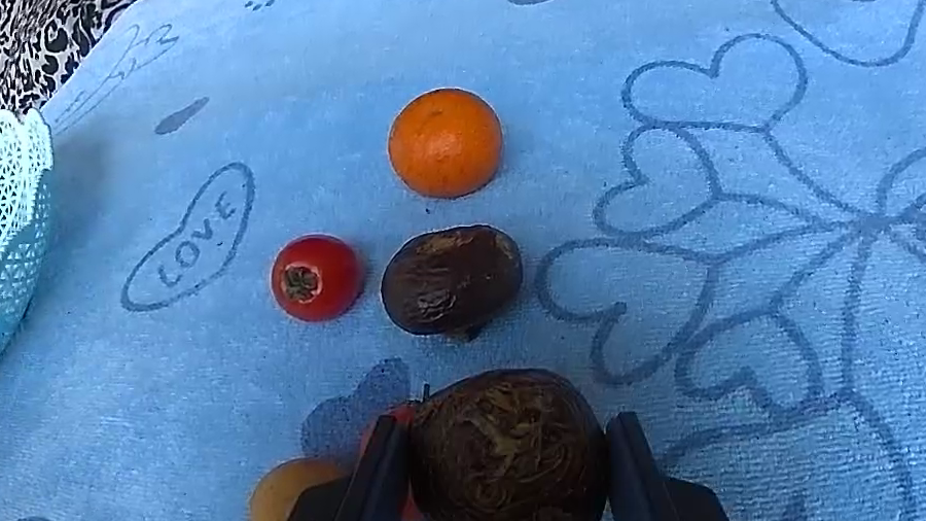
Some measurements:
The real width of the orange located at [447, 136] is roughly 4.0 centimeters.
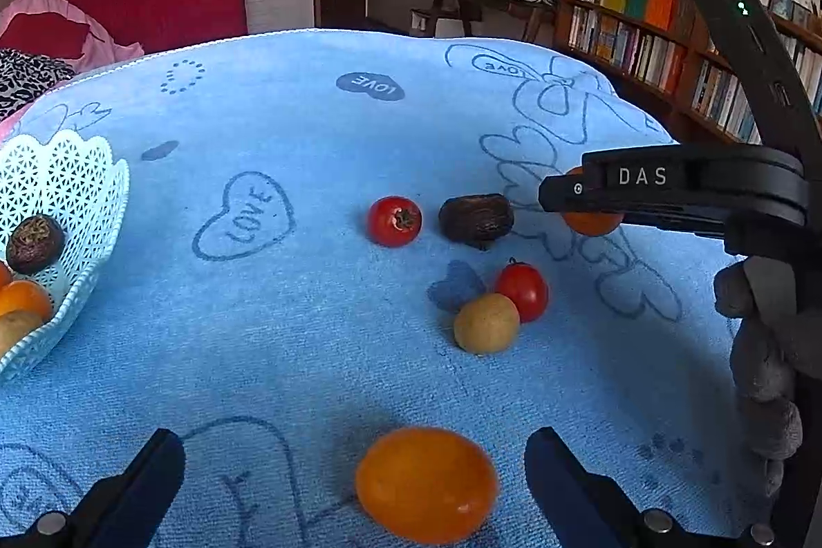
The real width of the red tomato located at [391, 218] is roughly 2.8 centimeters.
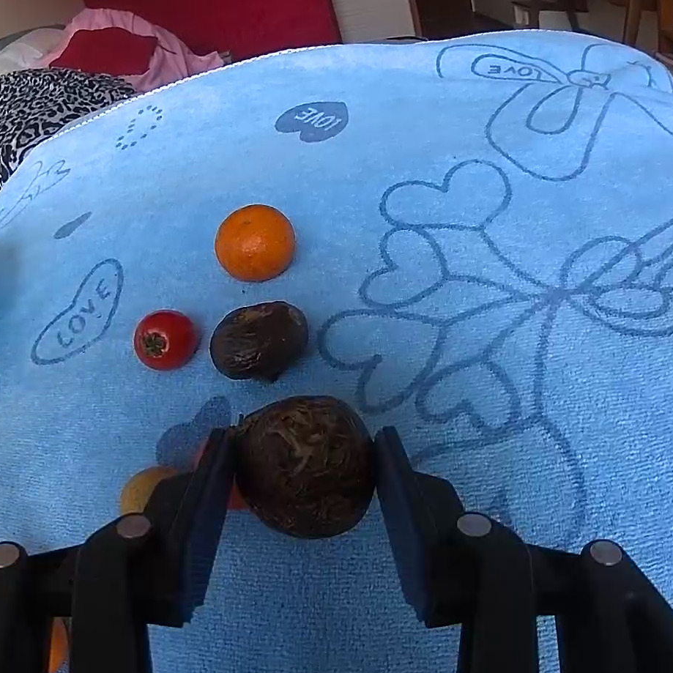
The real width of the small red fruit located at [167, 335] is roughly 2.9 centimeters.
